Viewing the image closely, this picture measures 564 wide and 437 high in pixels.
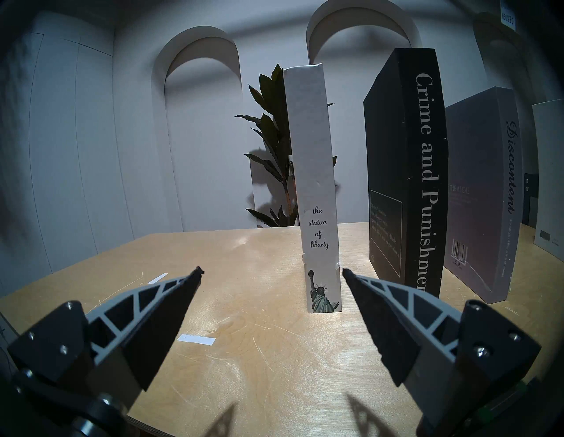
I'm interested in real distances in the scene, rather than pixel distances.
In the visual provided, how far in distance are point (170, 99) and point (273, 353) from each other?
7.173ft

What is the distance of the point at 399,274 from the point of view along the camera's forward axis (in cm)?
21.7

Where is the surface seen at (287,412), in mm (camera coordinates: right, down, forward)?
(8, 139, 133)

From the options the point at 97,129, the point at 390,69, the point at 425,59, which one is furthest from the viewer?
the point at 97,129

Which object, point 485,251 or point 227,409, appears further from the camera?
point 485,251

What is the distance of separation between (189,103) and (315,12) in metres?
1.222

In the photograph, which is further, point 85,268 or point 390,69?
point 85,268

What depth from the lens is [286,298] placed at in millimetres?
287

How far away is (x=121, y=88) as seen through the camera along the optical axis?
1613 millimetres

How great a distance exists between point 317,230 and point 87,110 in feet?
6.929

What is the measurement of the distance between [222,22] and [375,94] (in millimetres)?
1814

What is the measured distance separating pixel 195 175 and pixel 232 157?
394 millimetres

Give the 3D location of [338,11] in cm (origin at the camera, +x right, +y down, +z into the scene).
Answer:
(47.9, -160.0, 137.6)

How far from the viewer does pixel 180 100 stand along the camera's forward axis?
175.8cm

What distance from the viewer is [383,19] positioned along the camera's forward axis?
4.345 ft

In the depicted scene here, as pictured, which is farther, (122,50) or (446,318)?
(122,50)

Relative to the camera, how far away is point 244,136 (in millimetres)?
1702

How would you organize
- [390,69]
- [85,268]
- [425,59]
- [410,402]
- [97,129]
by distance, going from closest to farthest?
[410,402]
[425,59]
[390,69]
[85,268]
[97,129]

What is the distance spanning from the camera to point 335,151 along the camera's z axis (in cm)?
160.8

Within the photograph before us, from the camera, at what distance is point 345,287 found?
29.5 cm

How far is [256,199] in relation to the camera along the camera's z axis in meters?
1.600

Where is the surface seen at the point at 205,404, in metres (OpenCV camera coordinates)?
(-0.055, 0.144, 0.142)

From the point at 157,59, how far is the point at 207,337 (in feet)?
7.079
